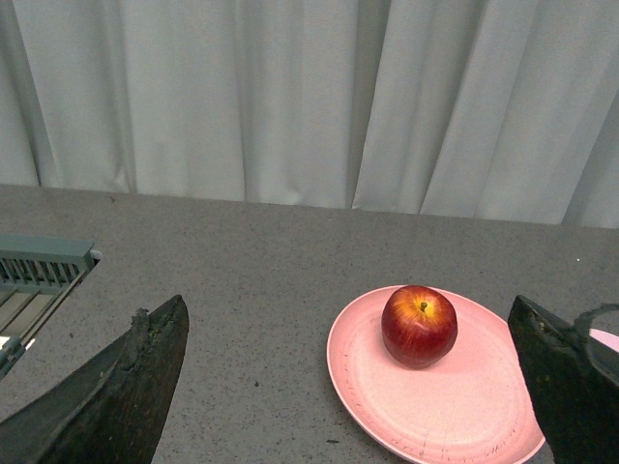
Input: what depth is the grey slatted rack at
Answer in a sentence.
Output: The camera is 57.6cm from the grey slatted rack.
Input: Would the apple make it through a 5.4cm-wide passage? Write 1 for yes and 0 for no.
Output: 0
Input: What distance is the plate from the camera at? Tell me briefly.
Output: Looks like 37.8cm.
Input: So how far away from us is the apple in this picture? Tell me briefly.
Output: About 38.1cm from the camera.
